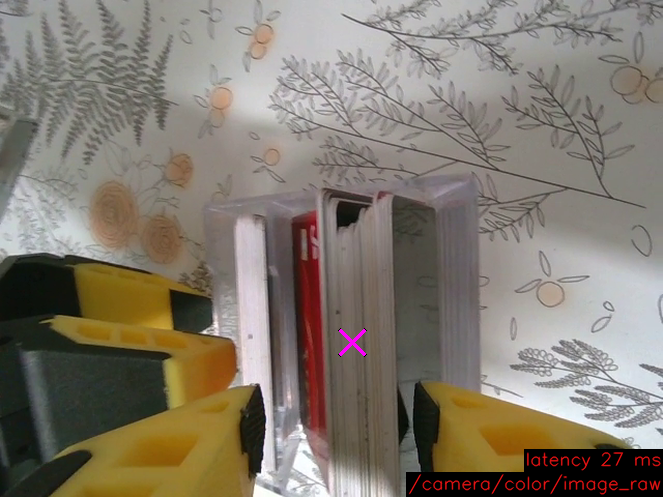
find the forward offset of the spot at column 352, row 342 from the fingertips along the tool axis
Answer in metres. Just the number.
0.006
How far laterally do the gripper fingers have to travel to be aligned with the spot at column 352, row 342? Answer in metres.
0.003 right
